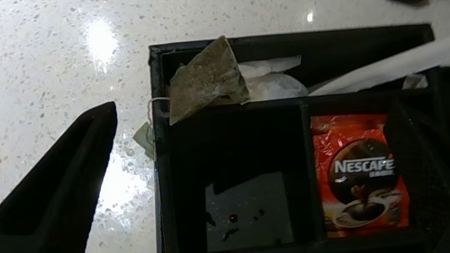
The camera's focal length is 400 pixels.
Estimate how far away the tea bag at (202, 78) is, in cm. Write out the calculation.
True size ≈ 3.7 cm
Edges: (169, 88), (238, 68)
Size in pixels = √((238 - 169)² + (88 - 68)²) = 72 px
Depth = focal length · true size / size in pixels = 400 · 3.7 / 72 = 20.6 cm
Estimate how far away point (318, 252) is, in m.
0.211
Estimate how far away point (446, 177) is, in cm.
9.8
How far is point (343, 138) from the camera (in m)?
0.240
